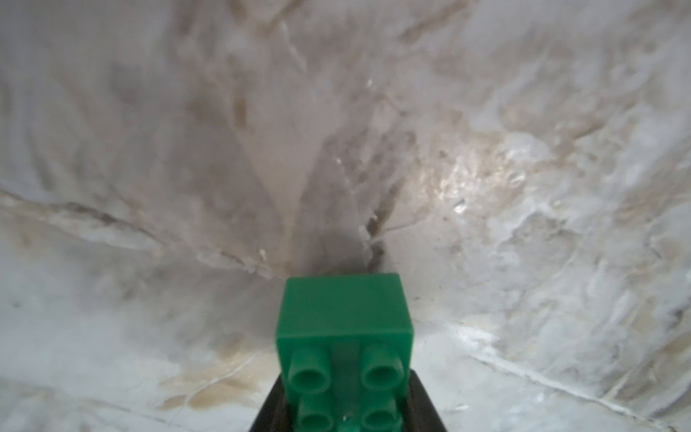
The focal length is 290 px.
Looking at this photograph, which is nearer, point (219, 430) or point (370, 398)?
point (370, 398)

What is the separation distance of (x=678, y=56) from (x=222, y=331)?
0.14 meters

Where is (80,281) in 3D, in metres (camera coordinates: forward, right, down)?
(0.090, -0.082, 0.019)

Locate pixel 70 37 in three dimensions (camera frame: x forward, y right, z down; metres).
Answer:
(0.061, -0.057, -0.034)

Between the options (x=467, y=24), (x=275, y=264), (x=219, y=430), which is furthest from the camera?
(x=219, y=430)

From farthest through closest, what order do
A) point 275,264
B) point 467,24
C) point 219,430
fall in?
point 219,430 > point 275,264 > point 467,24

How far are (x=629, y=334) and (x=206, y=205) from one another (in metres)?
0.15

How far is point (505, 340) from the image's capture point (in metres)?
0.11

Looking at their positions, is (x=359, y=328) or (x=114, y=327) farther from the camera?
(x=114, y=327)

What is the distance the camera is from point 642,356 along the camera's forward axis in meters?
0.11

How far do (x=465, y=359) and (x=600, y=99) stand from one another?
0.09 meters

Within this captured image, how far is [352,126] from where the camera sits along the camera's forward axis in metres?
0.07

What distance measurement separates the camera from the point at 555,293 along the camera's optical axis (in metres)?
0.10

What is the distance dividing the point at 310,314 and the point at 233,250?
31mm

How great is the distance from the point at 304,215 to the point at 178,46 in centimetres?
4.5

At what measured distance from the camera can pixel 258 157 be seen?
0.241 feet

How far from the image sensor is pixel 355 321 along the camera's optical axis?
0.229 feet

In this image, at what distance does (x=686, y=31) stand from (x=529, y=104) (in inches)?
1.28

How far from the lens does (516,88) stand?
6.7 centimetres

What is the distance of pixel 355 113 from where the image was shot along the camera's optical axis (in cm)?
6.9

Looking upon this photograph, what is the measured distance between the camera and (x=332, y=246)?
0.282 feet

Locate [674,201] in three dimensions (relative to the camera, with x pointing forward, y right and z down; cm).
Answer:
(8.1, 9.2, -0.4)

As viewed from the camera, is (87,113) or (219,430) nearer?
(87,113)
